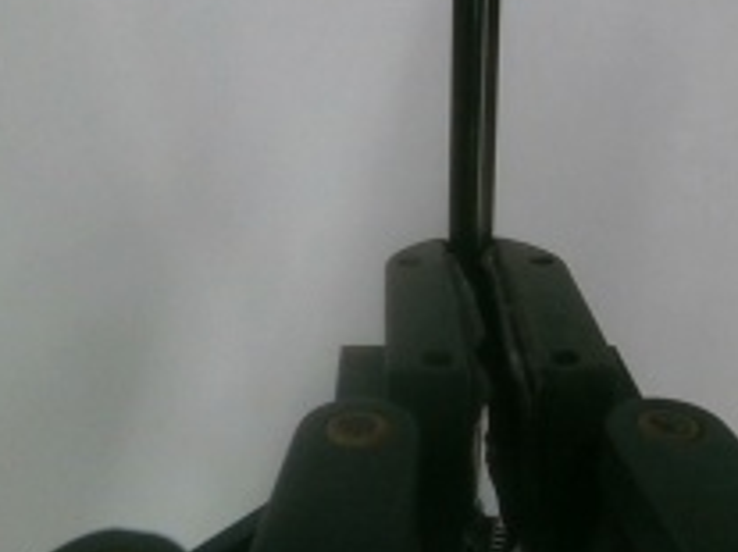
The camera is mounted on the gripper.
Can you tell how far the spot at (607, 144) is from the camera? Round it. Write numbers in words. eighteen centimetres
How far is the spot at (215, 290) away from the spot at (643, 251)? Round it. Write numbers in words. ten centimetres
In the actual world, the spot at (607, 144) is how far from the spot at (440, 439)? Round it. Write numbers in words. twelve centimetres
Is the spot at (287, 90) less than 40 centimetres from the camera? yes
